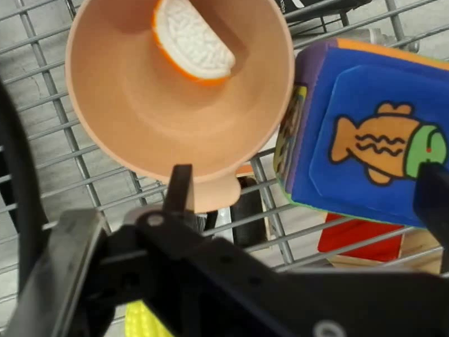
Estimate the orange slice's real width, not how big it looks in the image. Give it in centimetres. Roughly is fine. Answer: Approximately 3 cm
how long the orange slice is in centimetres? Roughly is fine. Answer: Approximately 6 cm
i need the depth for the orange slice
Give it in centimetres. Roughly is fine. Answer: Approximately 23 cm
